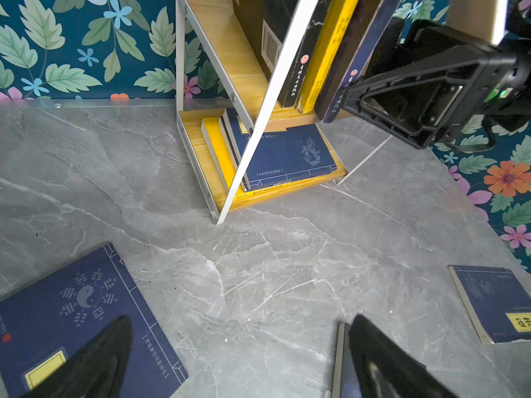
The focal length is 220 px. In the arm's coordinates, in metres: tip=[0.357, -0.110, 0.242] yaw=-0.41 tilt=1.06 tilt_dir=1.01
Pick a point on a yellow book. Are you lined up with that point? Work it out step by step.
Yellow book: at (340, 15)
Going straight down, the gripper lands at: (192, 348)
Offset right in the image: about 0.051 m
Offset up in the image: about 0.163 m
Image right, in the arm's axes = (cos(yaw), sin(yaw)) = (cos(-0.41), sin(-0.41)) = (0.917, -0.399)
Image up, in the arm's axes = (-sin(yaw), cos(yaw)) = (0.399, 0.917)
Move = offset right * image right + offset up * image up = 0.051 * (0.917, -0.399) + 0.163 * (0.399, 0.917) = (0.112, 0.129) m
Target = tip + move = (0.357, -0.110) + (0.112, 0.129) = (0.469, 0.019) m
Length of the move = sqrt(0.112^2 + 0.129^2) = 0.171 m
Lined up (within 0.02 m)? 0.171 >= 0.02, so no
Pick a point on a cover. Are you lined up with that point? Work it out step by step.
Cover: at (291, 156)
Going straight down, the gripper lands at: (192, 348)
Offset right in the image: about 0.131 m
Offset up in the image: about 0.256 m
Image right, in the arm's axes = (cos(yaw), sin(yaw)) = (cos(-0.41), sin(-0.41)) = (0.917, -0.399)
Image up, in the arm's axes = (-sin(yaw), cos(yaw)) = (0.399, 0.917)
Move = offset right * image right + offset up * image up = 0.131 * (0.917, -0.399) + 0.256 * (0.399, 0.917) = (0.222, 0.182) m
Target = tip + move = (0.357, -0.110) + (0.222, 0.182) = (0.579, 0.072) m
Length of the move = sqrt(0.222^2 + 0.182^2) = 0.287 m
Lined up (within 0.02 m)? 0.287 >= 0.02, so no
